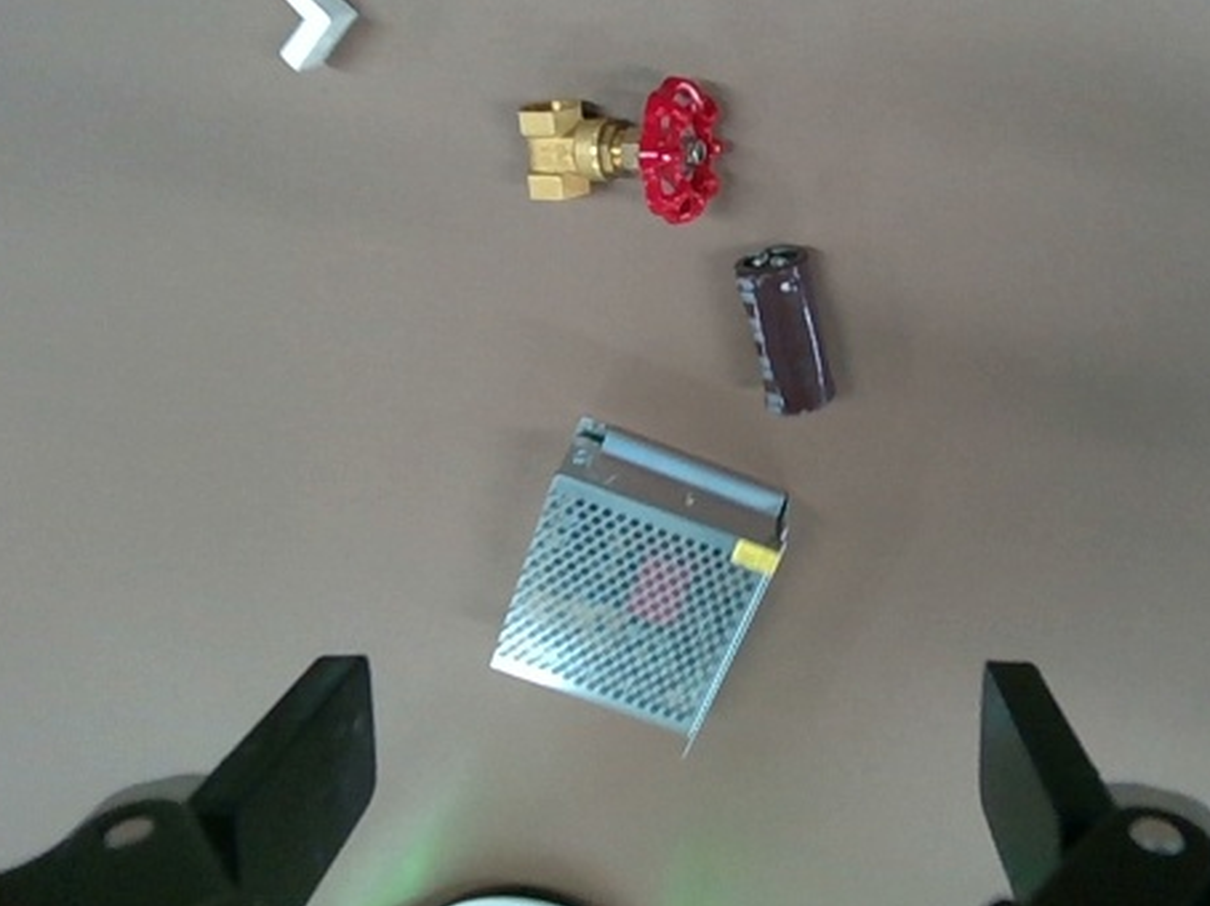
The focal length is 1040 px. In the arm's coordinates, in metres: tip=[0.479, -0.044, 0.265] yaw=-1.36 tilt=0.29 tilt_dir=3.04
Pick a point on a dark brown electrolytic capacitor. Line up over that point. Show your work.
Dark brown electrolytic capacitor: at (776, 289)
Spot straight below the gripper: (772, 246)
Offset right in the image ≈ 0.003 m
Offset up in the image ≈ -0.012 m
Image right, in the arm's axes = (cos(yaw), sin(yaw)) = (cos(-1.36), sin(-1.36)) = (0.209, -0.978)
Image up, in the arm's axes = (-sin(yaw), cos(yaw)) = (0.978, 0.209)
Move = offset right × image right + offset up × image up = 0.003 × (0.209, -0.978) + (-0.012) × (0.978, 0.209) = (-0.011, -0.005) m
New position = tip + move = (0.479, -0.044) + (-0.011, -0.005) = (0.468, -0.049) m
Distance to move = √((-0.011)² + (-0.005)²) = 0.012 m
Lined up before the move (within 0.02 m)? 0.012 < 0.02, so yes
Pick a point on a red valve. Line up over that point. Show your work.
Red valve: at (675, 142)
Spot straight below the gripper: (772, 246)
Offset right in the image ≈ -0.031 m
Offset up in the image ≈ 0.047 m
Image right, in the arm's axes = (cos(yaw), sin(yaw)) = (cos(-1.36), sin(-1.36)) = (0.209, -0.978)
Image up, in the arm's axes = (-sin(yaw), cos(yaw)) = (0.978, 0.209)
Move = offset right × image right + offset up × image up = -0.031 × (0.209, -0.978) + 0.047 × (0.978, 0.209) = (0.039, 0.040) m
New position = tip + move = (0.479, -0.044) + (0.039, 0.040) = (0.518, -0.004) m
Distance to move = √(0.039² + 0.040²) = 0.056 m
Lined up before the move (within 0.02 m)? 0.056 ≥ 0.02, so no
